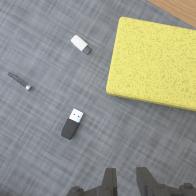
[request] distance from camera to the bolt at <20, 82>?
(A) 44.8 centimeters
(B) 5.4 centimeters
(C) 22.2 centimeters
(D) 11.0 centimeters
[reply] C
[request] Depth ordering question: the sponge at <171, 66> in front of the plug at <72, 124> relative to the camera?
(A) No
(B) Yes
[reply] B
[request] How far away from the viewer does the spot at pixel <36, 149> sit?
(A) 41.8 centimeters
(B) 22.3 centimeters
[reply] B
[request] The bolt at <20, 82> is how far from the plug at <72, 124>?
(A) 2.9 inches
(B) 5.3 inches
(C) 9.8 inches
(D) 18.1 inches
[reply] A
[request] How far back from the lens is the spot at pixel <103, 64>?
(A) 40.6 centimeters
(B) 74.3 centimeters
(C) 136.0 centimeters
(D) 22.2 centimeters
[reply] D
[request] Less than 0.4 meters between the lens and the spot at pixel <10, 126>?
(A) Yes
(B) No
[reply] A
